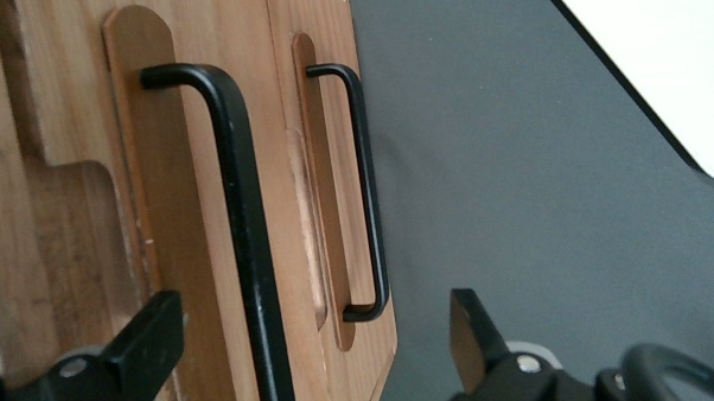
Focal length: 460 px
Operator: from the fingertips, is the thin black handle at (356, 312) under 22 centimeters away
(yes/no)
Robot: Yes.
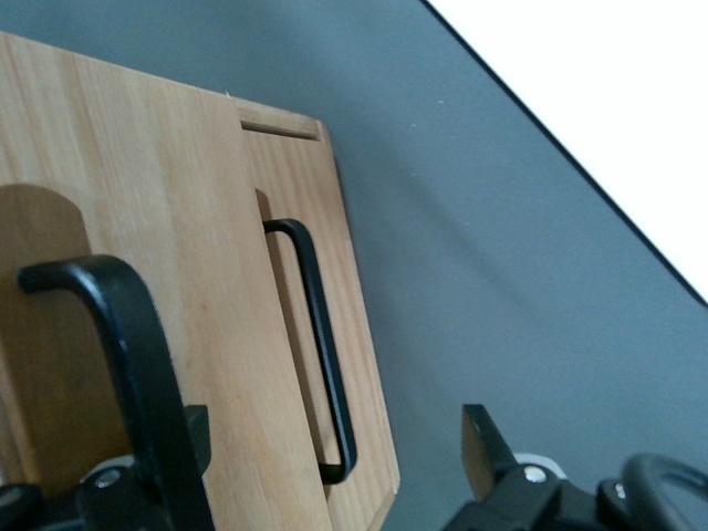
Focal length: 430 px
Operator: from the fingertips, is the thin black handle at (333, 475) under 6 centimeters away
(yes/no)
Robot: No.
